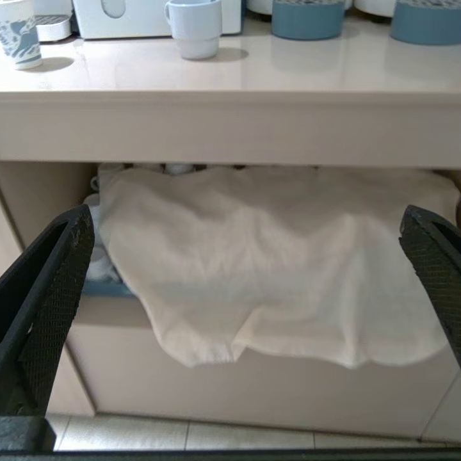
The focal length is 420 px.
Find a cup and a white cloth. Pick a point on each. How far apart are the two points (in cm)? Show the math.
Cup: at (191, 36), depth ≈ 58.7 cm
White cloth: at (260, 260), depth ≈ 80.1 cm
Gap across the image ≈ 35.1 cm
Depth gap = 80.1 − 58.7 = 21.4 cm
Straight-line distance = √(gap across the image² + depth gap²) = √(35.1² + 21.4²) = 41.1 cm
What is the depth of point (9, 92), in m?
0.54
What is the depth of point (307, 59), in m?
0.59
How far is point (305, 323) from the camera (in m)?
0.81
